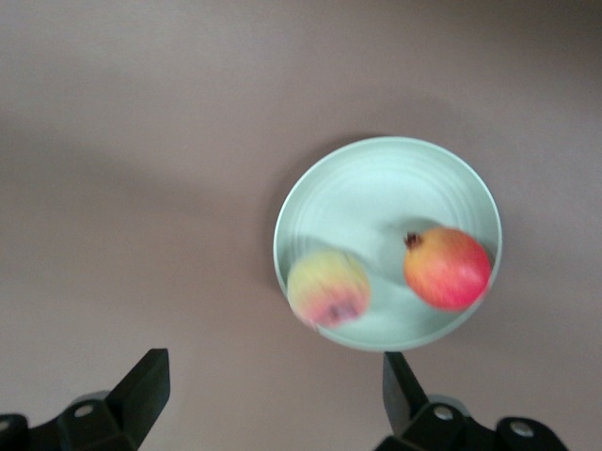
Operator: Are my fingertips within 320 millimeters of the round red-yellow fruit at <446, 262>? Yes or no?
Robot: Yes.
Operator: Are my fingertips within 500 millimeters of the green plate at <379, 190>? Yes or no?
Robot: Yes.
